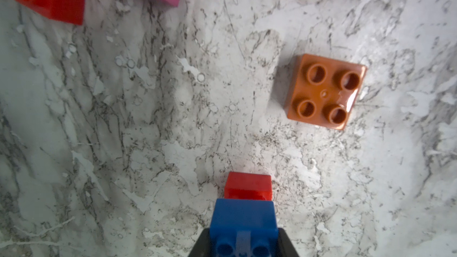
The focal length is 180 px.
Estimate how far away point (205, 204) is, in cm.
14.4
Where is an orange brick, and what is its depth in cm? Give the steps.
Position in the image: (327, 81)
Edge pixels: (291, 83), (356, 99)
Size in pixels = √((356 − 291)² + (99 − 83)²) = 67 px
Actual size ≈ 3.2 cm
Distance from the camera = focal length × actual size ÷ size in pixels = 180 × 3.2 ÷ 67 = 8.6 cm
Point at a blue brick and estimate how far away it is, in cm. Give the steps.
Position in the image: (243, 224)
Edge pixels: (210, 239), (276, 243)
Size in pixels = √((276 − 210)² + (243 − 239)²) = 66 px
Actual size ≈ 3.0 cm
Distance from the camera = focal length × actual size ÷ size in pixels = 180 × 3.0 ÷ 66 = 8.2 cm
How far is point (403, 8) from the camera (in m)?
0.091
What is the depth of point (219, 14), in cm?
9.9
